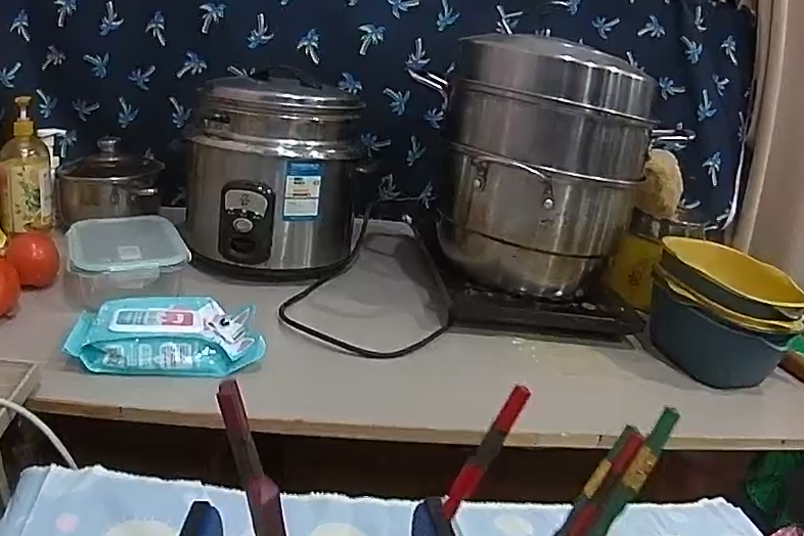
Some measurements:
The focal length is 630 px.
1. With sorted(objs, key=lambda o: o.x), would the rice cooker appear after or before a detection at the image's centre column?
Before.
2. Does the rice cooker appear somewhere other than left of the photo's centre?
No.
